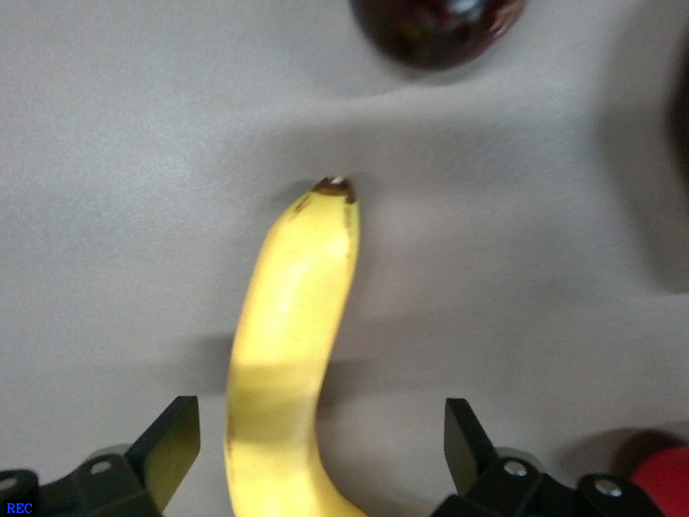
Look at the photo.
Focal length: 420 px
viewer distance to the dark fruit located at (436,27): 4.6in
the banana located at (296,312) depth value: 5.8in
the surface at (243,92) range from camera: 6.4in
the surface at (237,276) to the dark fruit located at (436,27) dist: 4.7in
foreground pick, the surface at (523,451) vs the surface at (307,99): The surface at (307,99)
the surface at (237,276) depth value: 7.1in
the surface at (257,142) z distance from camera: 6.6in
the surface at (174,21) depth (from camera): 6.1in
